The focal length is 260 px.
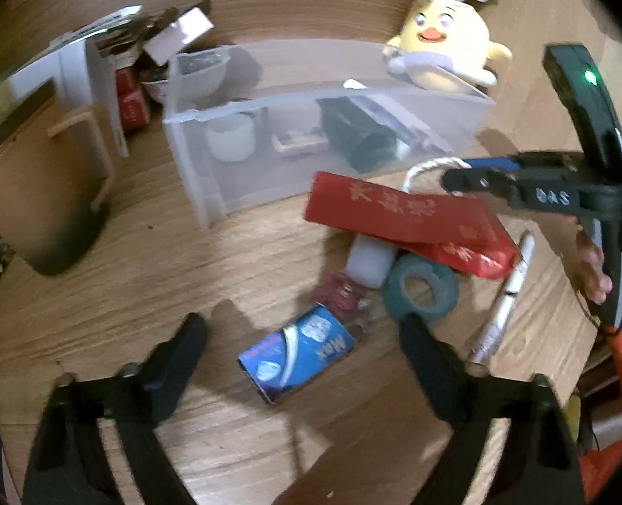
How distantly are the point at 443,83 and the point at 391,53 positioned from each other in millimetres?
90

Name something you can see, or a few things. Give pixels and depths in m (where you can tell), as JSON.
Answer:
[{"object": "white pen", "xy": [504, 302], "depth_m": 0.128}, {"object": "brown cardboard box", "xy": [33, 182]}, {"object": "teal tape roll", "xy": [421, 289], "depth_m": 0.141}, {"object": "small blue box", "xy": [298, 357], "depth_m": 0.110}]

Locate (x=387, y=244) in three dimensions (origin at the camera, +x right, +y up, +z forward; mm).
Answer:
(40, 4, 134)

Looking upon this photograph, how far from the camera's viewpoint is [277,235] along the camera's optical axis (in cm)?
15.7

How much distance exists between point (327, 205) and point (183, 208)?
0.332 feet

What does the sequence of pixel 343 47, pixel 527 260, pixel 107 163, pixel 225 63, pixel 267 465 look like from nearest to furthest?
pixel 267 465 < pixel 107 163 < pixel 527 260 < pixel 225 63 < pixel 343 47

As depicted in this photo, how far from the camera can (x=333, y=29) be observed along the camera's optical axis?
296 mm

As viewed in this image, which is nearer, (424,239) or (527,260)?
(424,239)

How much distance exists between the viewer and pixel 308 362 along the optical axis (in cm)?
10.9

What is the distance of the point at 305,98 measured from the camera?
11.2 centimetres

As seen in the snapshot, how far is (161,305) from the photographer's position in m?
0.125

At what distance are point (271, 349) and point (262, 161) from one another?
3.81 inches

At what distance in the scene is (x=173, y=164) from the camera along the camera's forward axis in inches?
7.56

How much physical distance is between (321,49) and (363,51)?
0.056 metres

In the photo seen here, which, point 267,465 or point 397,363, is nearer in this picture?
point 267,465

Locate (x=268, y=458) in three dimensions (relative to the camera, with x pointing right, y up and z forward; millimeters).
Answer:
(-18, -91, 88)

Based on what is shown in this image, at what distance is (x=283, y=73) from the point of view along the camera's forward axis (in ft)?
0.752

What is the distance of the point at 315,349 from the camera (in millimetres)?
113
